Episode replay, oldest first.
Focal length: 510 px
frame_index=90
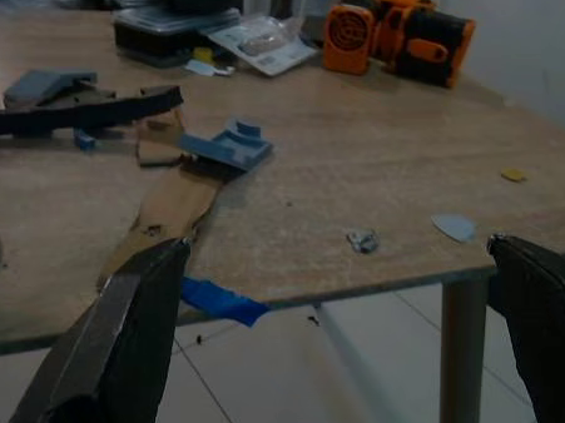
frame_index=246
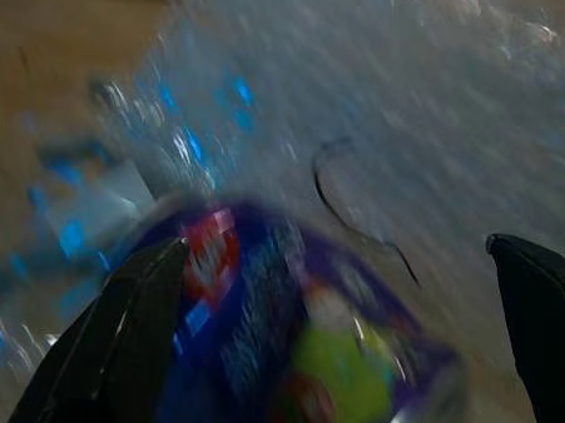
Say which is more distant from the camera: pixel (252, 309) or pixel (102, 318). Pixel (252, 309) is further away.
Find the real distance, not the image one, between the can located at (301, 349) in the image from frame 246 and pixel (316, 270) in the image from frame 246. Looks like 2.4 cm.
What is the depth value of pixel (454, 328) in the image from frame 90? 57.4 cm, roughly.
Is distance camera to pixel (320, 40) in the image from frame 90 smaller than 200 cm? Yes.
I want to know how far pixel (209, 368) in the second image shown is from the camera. Pixel (209, 368) in the second image shown sits about 12.6 cm away.
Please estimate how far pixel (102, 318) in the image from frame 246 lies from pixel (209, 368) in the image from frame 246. Approximately 5.3 cm.
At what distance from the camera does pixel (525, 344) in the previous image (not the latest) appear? Roughly 9.3 cm from the viewpoint.
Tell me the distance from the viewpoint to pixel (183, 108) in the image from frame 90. That's 50.1 cm.
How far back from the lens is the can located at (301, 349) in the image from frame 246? Estimated at 12.2 cm.
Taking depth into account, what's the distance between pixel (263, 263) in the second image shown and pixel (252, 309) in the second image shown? Just about 1.4 cm.
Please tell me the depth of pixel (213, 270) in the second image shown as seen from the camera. The camera is 13.9 cm from pixel (213, 270) in the second image shown.
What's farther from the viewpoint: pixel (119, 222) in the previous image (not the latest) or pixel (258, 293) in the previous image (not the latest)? Pixel (119, 222) in the previous image (not the latest) is the more distant one.
